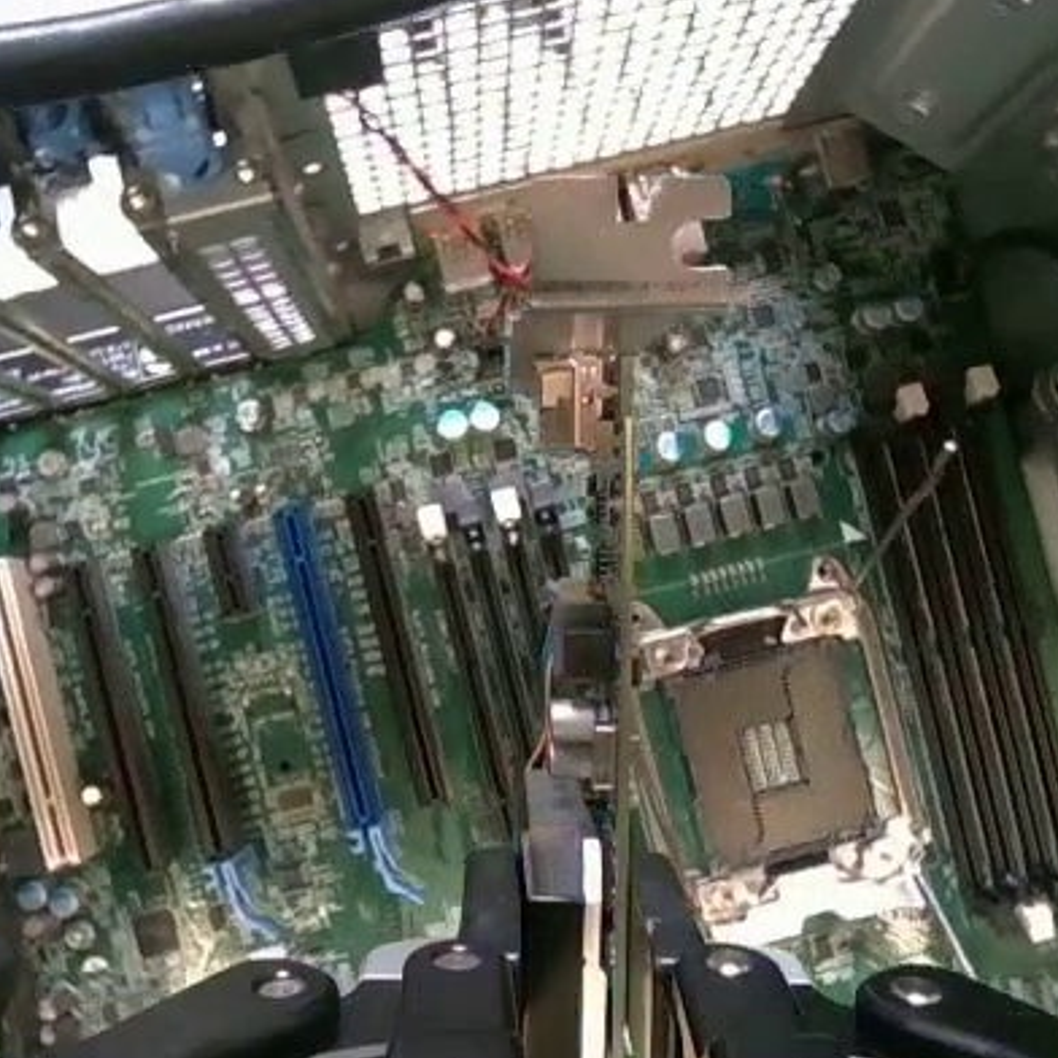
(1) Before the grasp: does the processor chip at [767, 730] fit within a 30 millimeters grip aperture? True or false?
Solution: false
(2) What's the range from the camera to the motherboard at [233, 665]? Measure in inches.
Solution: 11.9 inches
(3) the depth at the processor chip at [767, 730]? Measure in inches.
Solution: 11.9 inches
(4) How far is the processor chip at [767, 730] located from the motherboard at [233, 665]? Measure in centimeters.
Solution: 15.3 centimeters
